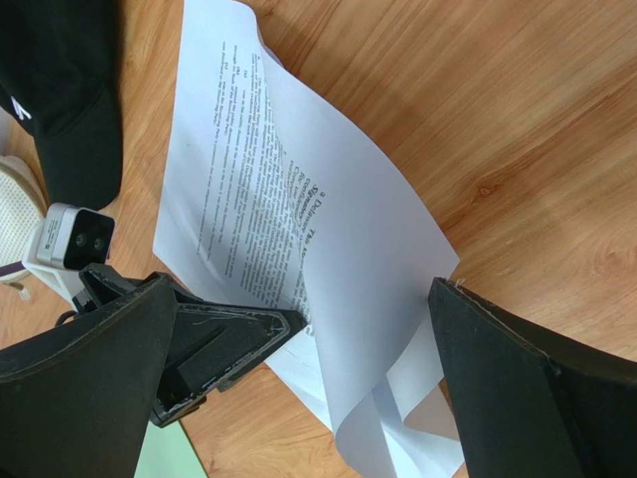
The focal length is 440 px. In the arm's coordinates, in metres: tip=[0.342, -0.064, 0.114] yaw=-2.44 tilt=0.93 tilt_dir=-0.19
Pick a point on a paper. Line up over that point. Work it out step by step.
Paper: pixel (257, 134)
Going straight down, the gripper lands at: (320, 280)
Offset right in the picture ≈ -0.121 m
Offset up in the picture ≈ 0.054 m
Picture right, in the arm's axes = (cos(yaw), sin(yaw)) = (cos(-2.44), sin(-2.44)) = (-0.764, -0.645)
Picture up, in the arm's axes = (-sin(yaw), cos(yaw)) = (0.645, -0.764)
Move = offset right × picture right + offset up × picture up = -0.121 × (-0.764, -0.645) + 0.054 × (0.645, -0.764) = (0.127, 0.037) m
New position = tip + move = (0.342, -0.064) + (0.127, 0.037) = (0.469, -0.027) m
Length of the move = √(0.127² + 0.037²) = 0.132 m
Lined up before the move (within 0.02 m)? 0.132 ≥ 0.02, so no
